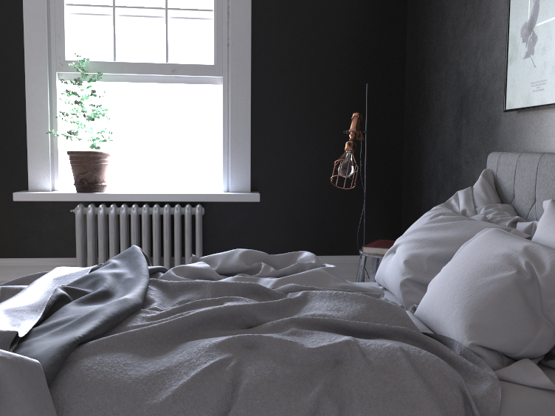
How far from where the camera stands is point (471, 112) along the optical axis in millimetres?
4217

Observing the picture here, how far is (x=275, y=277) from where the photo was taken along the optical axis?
118 inches

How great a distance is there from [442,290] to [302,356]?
2.21 feet

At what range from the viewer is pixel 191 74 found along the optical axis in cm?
562

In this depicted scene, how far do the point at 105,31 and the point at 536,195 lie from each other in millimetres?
3964

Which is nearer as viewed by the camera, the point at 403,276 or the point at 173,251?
the point at 403,276

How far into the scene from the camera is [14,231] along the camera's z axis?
5.75m

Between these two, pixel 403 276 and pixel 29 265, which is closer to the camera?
pixel 403 276

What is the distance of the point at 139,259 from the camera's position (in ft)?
10.00

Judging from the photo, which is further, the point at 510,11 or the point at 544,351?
the point at 510,11

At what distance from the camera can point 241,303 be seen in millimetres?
2503

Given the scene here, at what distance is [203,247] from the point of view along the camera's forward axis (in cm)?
587

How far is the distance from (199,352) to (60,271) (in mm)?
1384

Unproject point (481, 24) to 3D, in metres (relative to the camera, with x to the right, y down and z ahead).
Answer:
(1.28, -1.15, 4.06)

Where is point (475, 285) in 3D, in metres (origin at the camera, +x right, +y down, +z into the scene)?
(0.68, 0.27, 2.21)

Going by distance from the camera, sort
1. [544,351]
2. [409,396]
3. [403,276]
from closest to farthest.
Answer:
[409,396] → [544,351] → [403,276]

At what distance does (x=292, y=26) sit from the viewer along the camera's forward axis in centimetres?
575

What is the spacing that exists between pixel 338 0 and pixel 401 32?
63cm

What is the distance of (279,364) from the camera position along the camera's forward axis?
1942 millimetres

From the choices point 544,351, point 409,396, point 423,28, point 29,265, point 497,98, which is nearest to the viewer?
point 409,396

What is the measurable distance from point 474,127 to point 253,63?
7.53ft

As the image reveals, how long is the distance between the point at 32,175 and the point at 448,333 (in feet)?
14.2

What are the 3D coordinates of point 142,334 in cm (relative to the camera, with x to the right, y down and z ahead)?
(-43, 40, 211)
